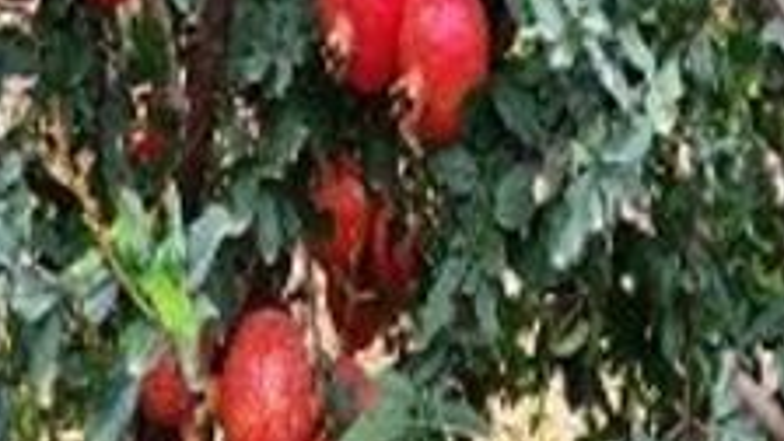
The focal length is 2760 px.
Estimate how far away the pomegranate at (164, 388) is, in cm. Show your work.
Opposite edges: (169, 353), (169, 431)
Physical size ≈ 5.0 cm
Size in pixels = 431 - 353 = 78 px
Depth = focal length × physical size / size in pixels = 2760 × 5.0 / 78 = 176.9 cm
